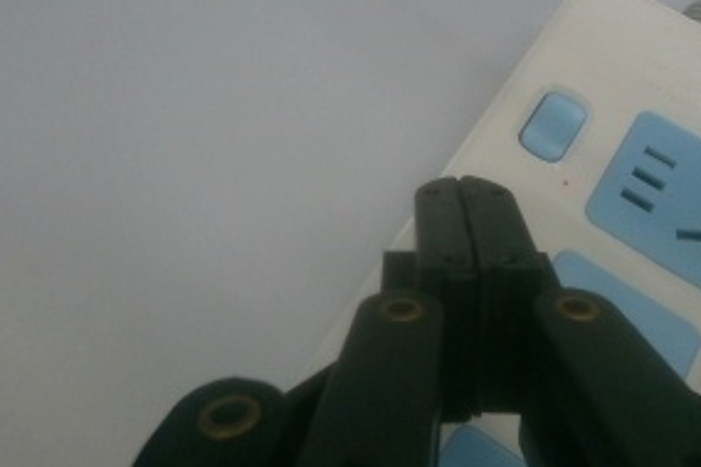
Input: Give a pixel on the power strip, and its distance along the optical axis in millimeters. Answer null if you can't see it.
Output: [642, 196], 123 mm
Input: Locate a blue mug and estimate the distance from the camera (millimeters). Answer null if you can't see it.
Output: null
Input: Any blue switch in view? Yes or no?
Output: yes
